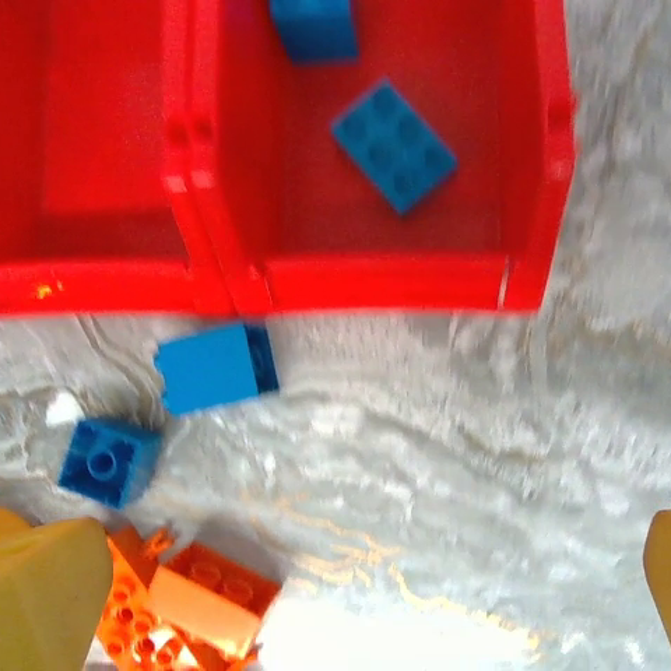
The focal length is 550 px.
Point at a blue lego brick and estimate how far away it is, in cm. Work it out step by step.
Position in the image: (396, 150)
Endpoints: (355, 102), (431, 190)
Size in the image = sqrt((431 - 355)**2 + (190 - 102)**2) = 116 px
True size ~ 5.0 cm
Depth = focal length * true size / size in the image = 550 * 5.0 / 116 = 23.7 cm
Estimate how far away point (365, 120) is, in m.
0.23
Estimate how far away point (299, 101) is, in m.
0.25
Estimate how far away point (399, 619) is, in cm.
24.2
